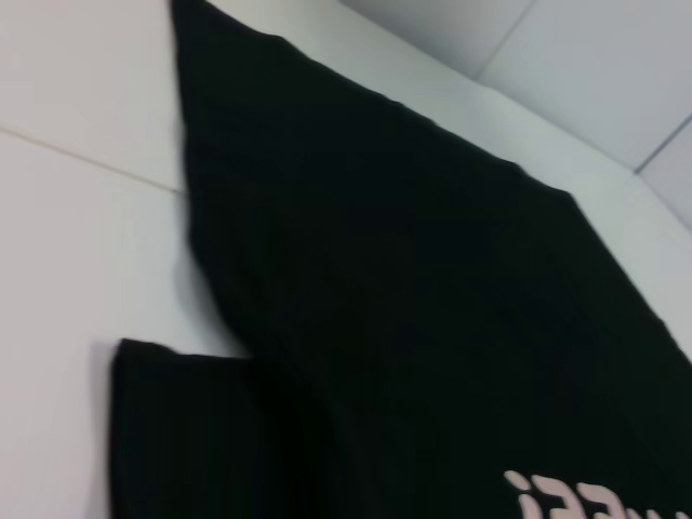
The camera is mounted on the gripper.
Which has the larger depth value, pixel x=670, y=359 or pixel x=535, y=396?
1) pixel x=670, y=359 2) pixel x=535, y=396
Answer:
1) pixel x=670, y=359
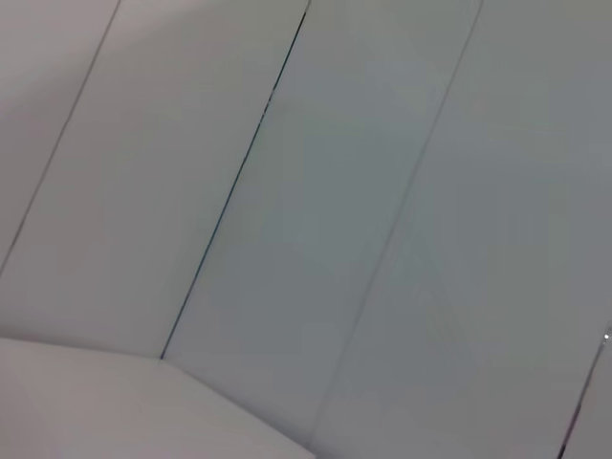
Which has the larger depth value, pixel x=35, y=360 or pixel x=228, y=48?
1) pixel x=228, y=48 2) pixel x=35, y=360
Answer:
1) pixel x=228, y=48
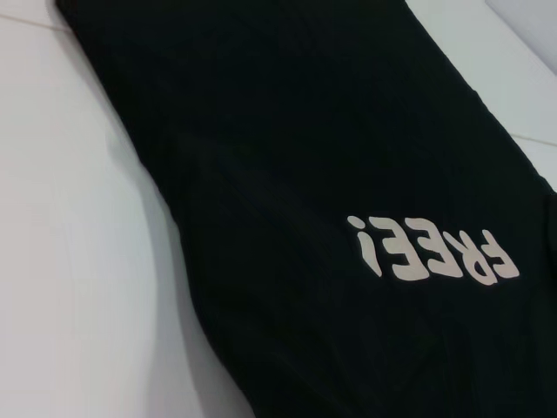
Which has the larger depth value, pixel x=487, y=45 or pixel x=330, y=143?
1) pixel x=487, y=45 2) pixel x=330, y=143
Answer:
1) pixel x=487, y=45
